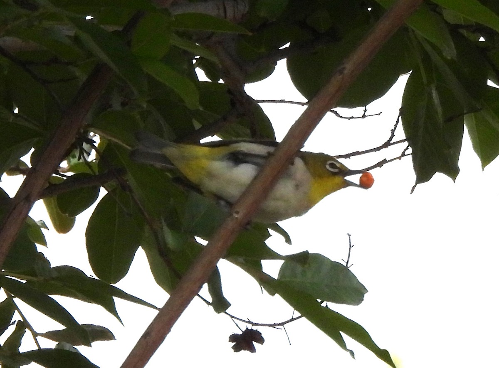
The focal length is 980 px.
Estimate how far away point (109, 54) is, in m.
0.333
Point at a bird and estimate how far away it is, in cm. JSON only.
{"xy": [240, 170], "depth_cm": 45.2}
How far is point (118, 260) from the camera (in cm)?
45.3
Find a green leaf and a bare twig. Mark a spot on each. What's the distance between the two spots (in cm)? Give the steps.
Green leaf: at (433, 117), depth: about 40.9 cm
Bare twig: at (307, 104), depth: about 44.3 cm
Gap in the image plane: about 5.2 cm
Depth gap = 44.3 - 40.9 = 3.4 cm
Distance = sqrt(gap in the image plane^2 + depth gap^2) = sqrt(5.2^2 + 3.4^2) = 6.2 cm
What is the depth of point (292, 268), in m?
0.398
